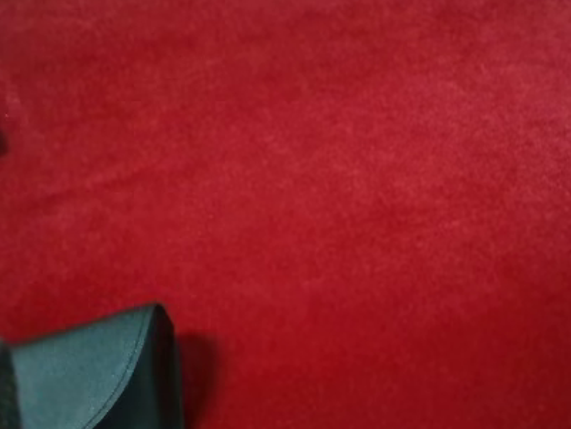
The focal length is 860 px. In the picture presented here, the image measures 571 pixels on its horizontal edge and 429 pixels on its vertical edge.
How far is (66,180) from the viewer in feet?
1.60

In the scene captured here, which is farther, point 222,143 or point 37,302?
point 222,143

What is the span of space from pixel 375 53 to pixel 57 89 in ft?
0.64

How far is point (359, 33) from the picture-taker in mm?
546

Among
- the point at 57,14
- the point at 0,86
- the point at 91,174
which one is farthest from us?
the point at 57,14

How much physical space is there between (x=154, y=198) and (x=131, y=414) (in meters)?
0.14

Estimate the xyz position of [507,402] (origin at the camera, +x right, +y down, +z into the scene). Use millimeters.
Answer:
(101, 85, 395)

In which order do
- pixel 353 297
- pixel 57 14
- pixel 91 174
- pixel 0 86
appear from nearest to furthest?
pixel 353 297 < pixel 91 174 < pixel 0 86 < pixel 57 14

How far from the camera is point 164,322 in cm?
40.2

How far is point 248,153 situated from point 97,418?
183 millimetres

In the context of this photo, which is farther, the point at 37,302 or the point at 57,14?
the point at 57,14

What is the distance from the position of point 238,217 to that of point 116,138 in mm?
94

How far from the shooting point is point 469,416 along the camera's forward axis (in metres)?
0.39

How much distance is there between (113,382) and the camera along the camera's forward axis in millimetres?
371

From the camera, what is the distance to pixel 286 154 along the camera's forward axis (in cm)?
49.0

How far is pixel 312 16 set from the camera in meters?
0.56

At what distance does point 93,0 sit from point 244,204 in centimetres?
20.4

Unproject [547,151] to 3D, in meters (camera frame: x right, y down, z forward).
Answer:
(0.147, -0.035, 0.480)

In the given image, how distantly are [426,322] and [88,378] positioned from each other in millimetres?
159

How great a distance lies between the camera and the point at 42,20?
22.38 inches

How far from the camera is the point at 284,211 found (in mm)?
467

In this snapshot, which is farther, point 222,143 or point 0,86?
point 0,86

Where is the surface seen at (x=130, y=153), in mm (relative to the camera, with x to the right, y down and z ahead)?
(-88, -35, 497)
